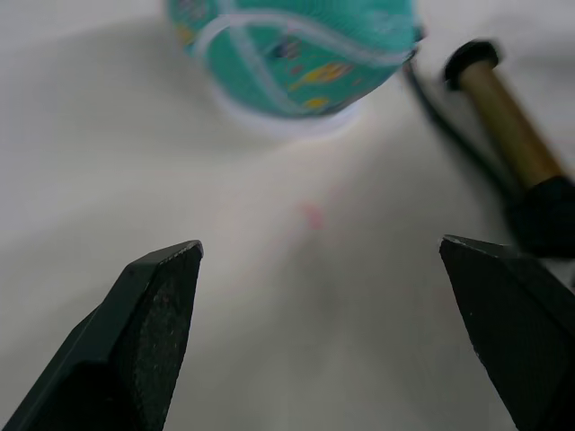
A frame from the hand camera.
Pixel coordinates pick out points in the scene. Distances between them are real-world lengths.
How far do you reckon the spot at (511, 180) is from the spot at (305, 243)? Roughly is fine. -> Somewhere around 0.15 m.
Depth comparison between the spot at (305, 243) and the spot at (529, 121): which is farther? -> The spot at (529, 121) is farther.
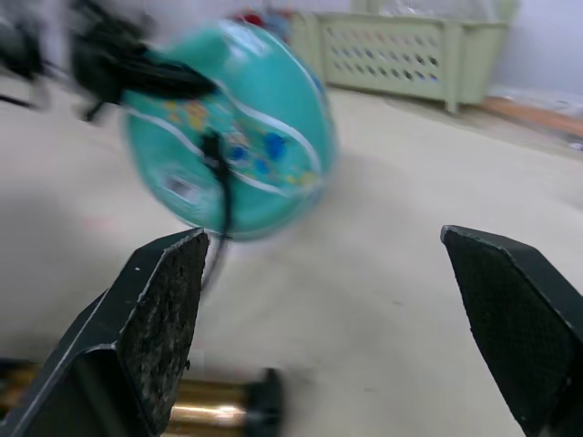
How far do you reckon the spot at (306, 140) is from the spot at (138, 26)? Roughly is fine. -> Somewhere around 0.17 m.
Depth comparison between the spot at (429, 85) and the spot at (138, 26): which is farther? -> The spot at (429, 85) is farther.
